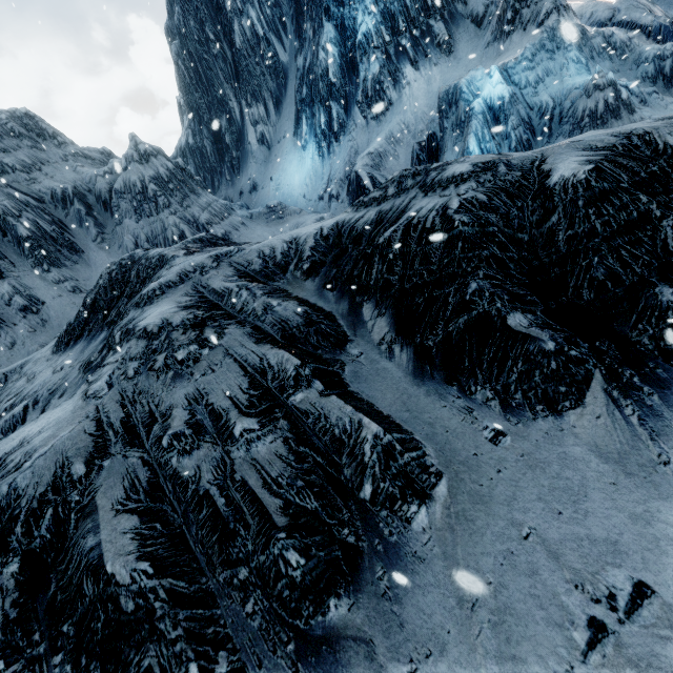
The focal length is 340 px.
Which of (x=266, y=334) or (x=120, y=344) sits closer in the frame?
(x=266, y=334)

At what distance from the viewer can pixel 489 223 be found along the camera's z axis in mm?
3768

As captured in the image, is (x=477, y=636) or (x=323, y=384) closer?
(x=477, y=636)

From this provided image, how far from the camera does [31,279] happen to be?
13.4 metres

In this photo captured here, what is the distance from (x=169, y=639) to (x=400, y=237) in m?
4.34

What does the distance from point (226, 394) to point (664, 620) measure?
3.52 meters

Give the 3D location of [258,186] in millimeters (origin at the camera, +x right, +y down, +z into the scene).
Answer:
(-5875, -11237, 25234)

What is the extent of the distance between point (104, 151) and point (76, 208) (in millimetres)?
10459

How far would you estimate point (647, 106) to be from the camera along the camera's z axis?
31.2ft

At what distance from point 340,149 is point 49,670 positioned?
21.6m

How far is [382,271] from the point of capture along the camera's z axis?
440 cm

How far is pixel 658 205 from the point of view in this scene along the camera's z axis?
3.35 metres

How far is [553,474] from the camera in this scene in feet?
8.36

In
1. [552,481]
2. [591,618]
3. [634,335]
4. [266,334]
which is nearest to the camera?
[591,618]

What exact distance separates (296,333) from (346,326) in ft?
2.16

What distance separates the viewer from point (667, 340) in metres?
2.88

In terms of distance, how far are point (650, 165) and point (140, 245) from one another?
670 inches

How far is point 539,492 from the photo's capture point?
2.47 meters

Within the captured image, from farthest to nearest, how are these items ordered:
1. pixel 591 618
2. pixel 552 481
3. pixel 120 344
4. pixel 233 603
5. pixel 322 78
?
pixel 322 78
pixel 120 344
pixel 552 481
pixel 233 603
pixel 591 618

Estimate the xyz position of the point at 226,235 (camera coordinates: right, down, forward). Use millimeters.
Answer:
(-5276, -4872, 16156)

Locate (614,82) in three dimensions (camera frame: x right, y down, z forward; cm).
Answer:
(724, -661, 876)

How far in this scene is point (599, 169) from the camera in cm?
352

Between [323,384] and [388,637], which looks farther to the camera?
[323,384]
